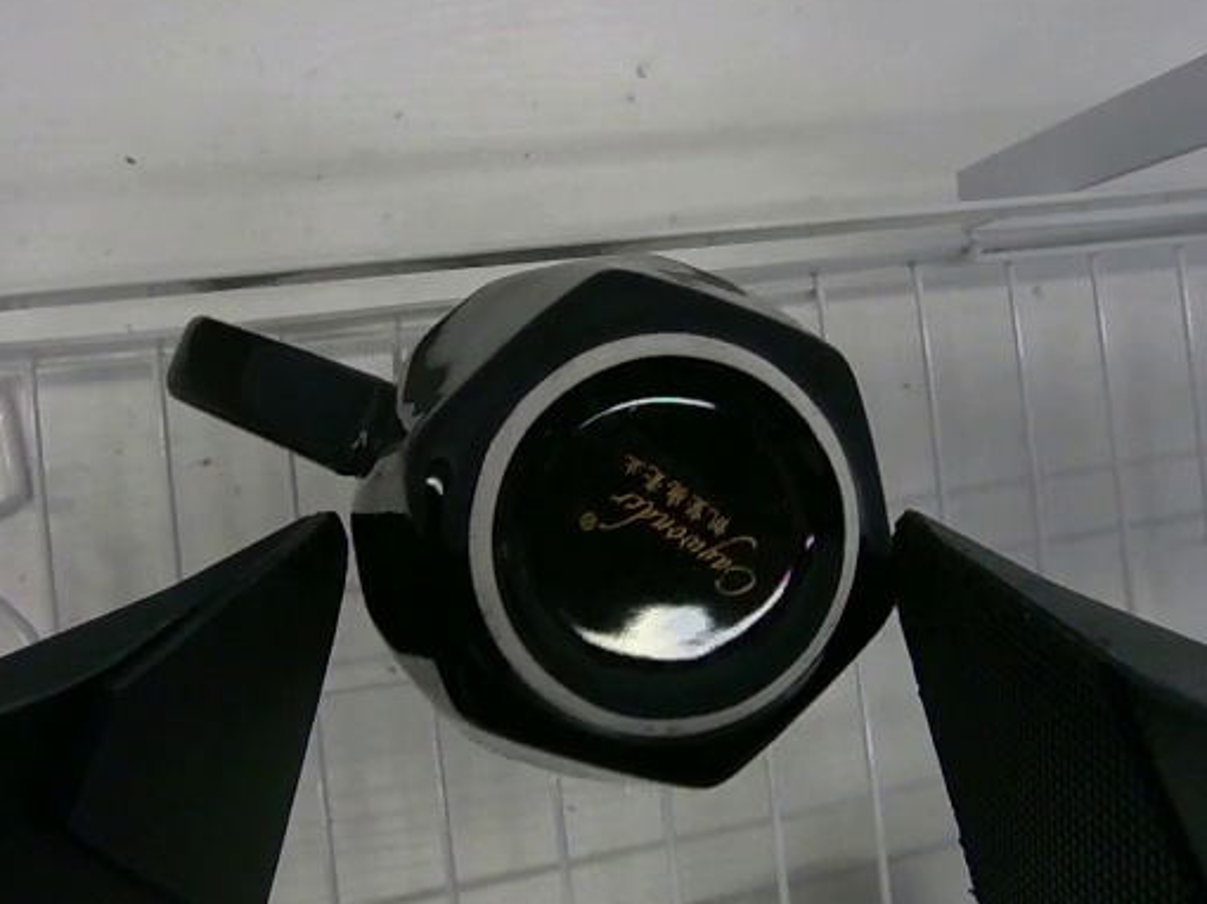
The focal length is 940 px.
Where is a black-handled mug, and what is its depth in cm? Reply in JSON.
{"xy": [618, 521], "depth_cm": 11.1}
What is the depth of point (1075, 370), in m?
0.292
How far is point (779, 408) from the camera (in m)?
0.113
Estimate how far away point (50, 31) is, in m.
0.240
